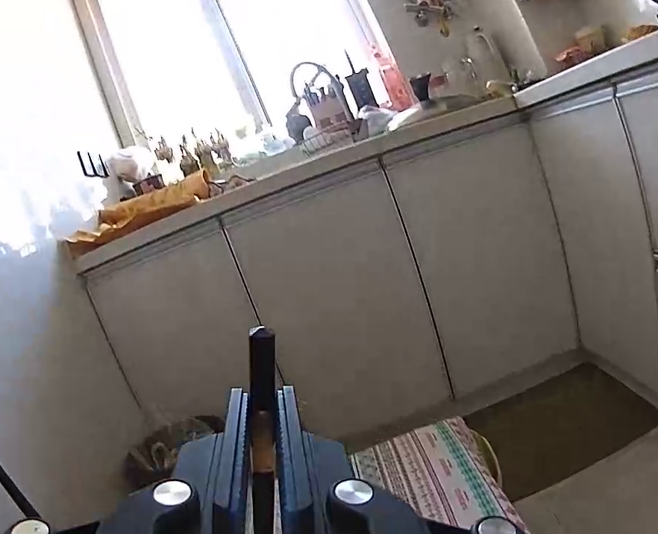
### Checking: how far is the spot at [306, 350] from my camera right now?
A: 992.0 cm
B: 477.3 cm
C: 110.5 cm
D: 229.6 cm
C

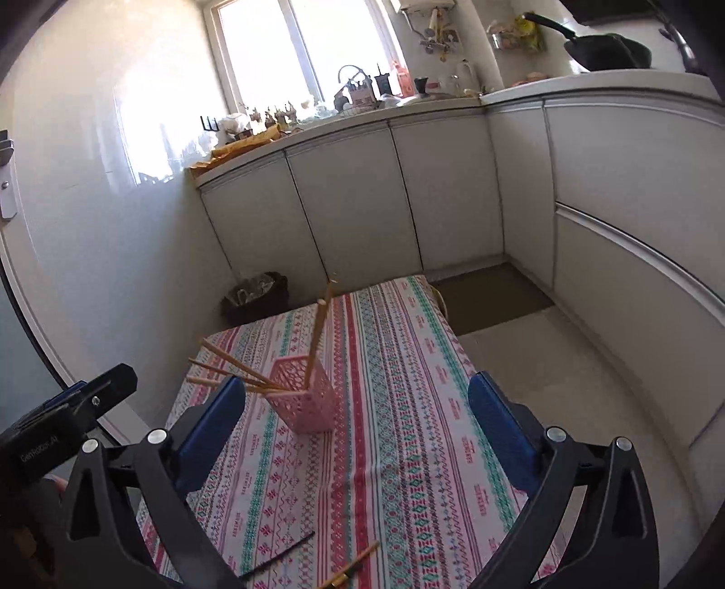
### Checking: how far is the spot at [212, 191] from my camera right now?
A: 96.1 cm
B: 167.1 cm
A

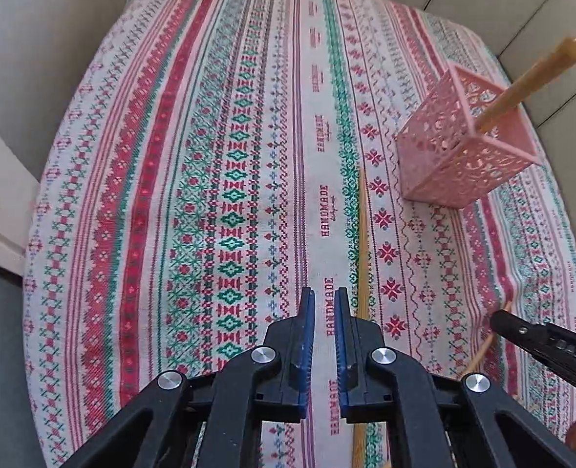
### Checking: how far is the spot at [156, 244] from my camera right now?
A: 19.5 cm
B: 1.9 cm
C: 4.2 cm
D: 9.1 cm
A

